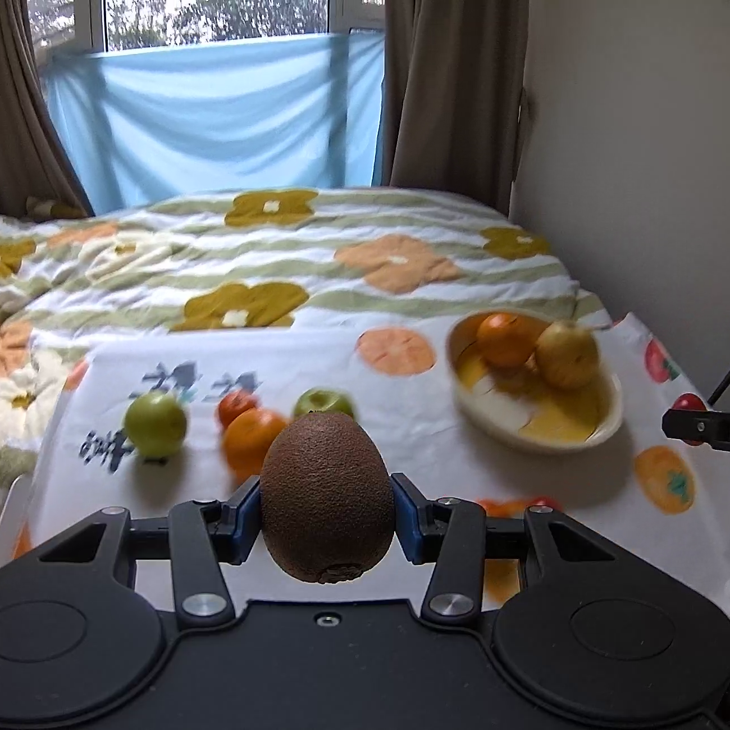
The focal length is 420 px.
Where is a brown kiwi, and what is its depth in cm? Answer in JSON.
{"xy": [327, 500], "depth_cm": 12.0}
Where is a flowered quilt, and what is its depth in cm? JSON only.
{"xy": [3, 305], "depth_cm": 81.3}
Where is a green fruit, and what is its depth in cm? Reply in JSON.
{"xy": [155, 421], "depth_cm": 31.0}
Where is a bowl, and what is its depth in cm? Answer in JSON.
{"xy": [533, 416], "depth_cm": 36.5}
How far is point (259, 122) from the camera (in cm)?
134.2
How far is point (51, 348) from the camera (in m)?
0.743
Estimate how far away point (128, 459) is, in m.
0.331
